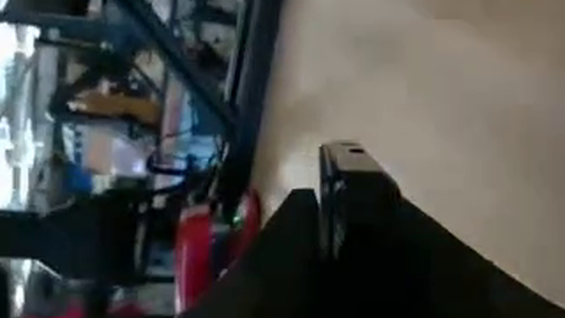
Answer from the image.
### At what distance from the camera does the spot at pixel column 299, row 37 appear?
That's 17.4 in.

### At what distance from the camera does the spot at pixel column 512, row 304 appear?
That's 2.6 in.

### At what distance from the camera does the spot at pixel column 96, row 145 appear?
That's 98.1 in.

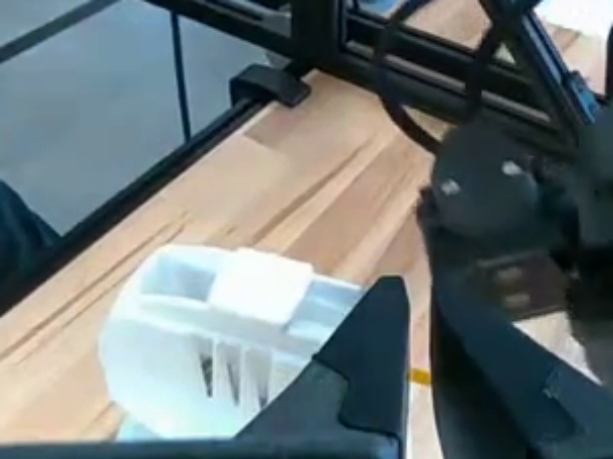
### At what distance from the camera does the spot at pixel column 529, row 427 appear?
That's 2.3 in.

### At what distance from the camera does the spot at pixel column 94, row 170 appear?
That's 64.2 in.

### At what distance from the camera does the spot at pixel column 284, row 209 appear?
That's 16.7 in.

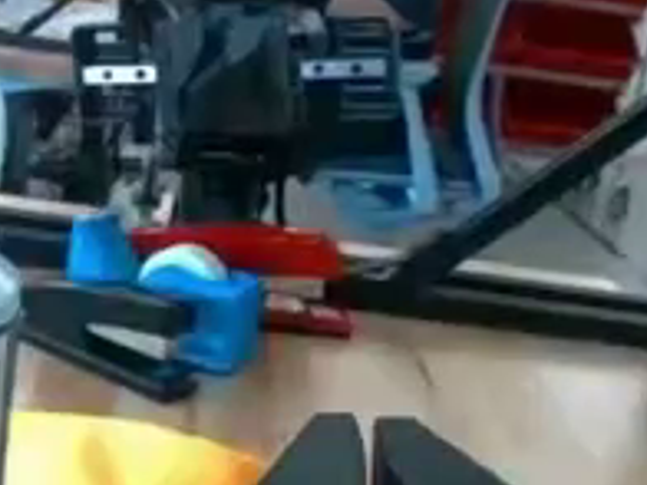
### At what distance from the camera does the spot at pixel column 77, row 476 appear?
That's 16.7 in.

### At what distance from the camera does the spot at pixel column 163, row 216 appear?
That's 30.1 in.

### At what distance from the camera does the spot at pixel column 394, row 437 appear?
That's 3.8 in.

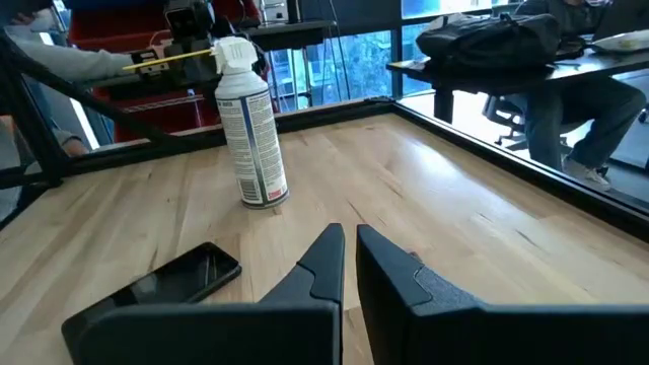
### At what distance from the camera does the spot at pixel column 293, row 221 appear?
That's 16.0 in.

### At what distance from the camera does the spot at pixel column 346, row 189 appear?
That's 18.3 in.

### At what distance from the camera does the spot at pixel column 77, row 320 appear?
That's 11.3 in.

